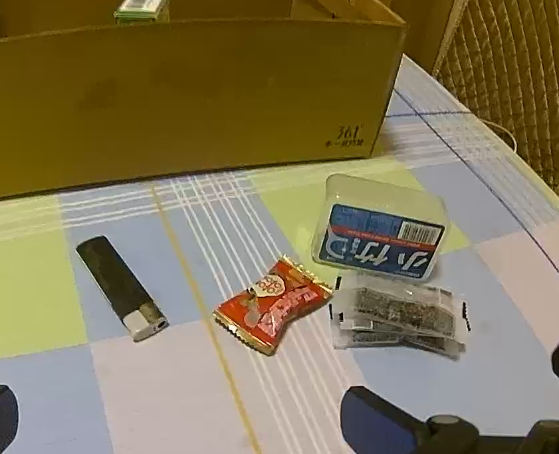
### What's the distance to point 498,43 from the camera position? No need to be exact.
Roughly 91 centimeters.

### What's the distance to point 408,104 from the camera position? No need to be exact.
Roughly 53 centimeters.

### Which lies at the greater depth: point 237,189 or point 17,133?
Point 237,189.

